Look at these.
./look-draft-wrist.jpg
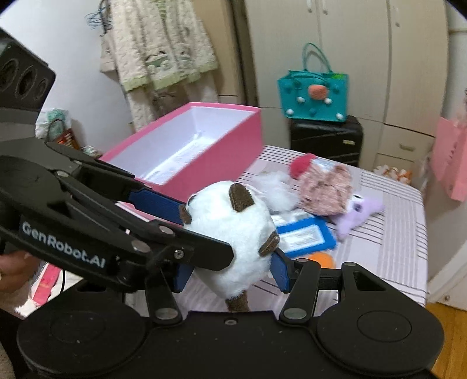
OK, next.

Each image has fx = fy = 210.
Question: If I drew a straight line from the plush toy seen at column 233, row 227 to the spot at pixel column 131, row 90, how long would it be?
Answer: Close to 102.6 centimeters.

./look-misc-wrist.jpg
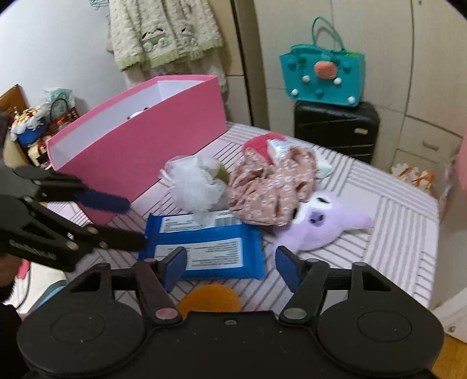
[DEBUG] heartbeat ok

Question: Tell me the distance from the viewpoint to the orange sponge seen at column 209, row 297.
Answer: Around 15.5 centimeters.

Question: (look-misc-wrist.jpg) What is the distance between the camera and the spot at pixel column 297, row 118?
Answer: Roughly 77.7 centimeters.

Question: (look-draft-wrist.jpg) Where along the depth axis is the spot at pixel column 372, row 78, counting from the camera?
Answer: Around 74.7 centimeters.

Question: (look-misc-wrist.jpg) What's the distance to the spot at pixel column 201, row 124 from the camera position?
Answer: Roughly 33.8 centimeters.

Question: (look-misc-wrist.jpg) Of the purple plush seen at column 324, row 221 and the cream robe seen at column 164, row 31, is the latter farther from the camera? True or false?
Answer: true

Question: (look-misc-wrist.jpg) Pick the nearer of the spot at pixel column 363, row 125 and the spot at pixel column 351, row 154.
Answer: The spot at pixel column 363, row 125, it seems.

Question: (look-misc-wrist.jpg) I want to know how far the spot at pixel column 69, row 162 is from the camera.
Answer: Maybe 20.1 centimeters.

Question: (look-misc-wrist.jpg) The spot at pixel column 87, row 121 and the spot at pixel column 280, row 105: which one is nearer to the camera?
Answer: It looks like the spot at pixel column 87, row 121 is nearer.

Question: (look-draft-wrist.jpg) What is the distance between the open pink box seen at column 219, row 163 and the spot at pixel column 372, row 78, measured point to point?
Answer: About 96.0 centimeters.

